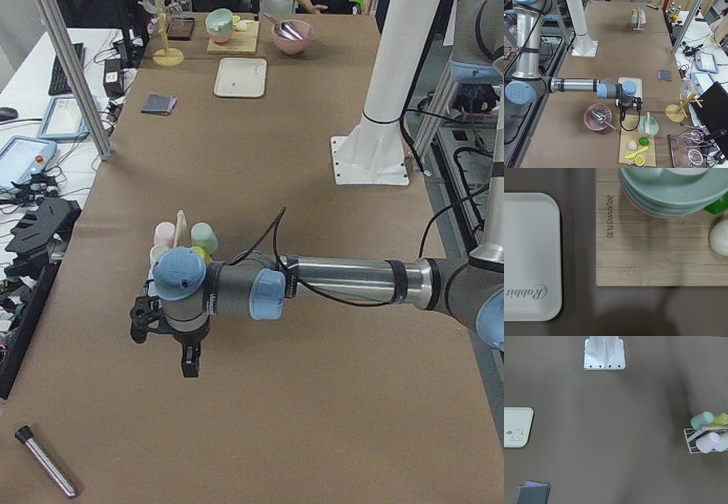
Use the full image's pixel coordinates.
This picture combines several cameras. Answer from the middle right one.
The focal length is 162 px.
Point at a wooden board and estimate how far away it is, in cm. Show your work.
Position in the image: (661, 255)
Edge pixels: (596, 227), (713, 227)
Size in the image = 713 - 596 = 117 px
Actual size: about 20.1 cm
Distance = focal length * actual size / size in the image = 162 * 20.1 / 117 = 27.8 cm
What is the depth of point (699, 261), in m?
0.285
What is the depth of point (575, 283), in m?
0.298
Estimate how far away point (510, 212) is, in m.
0.285
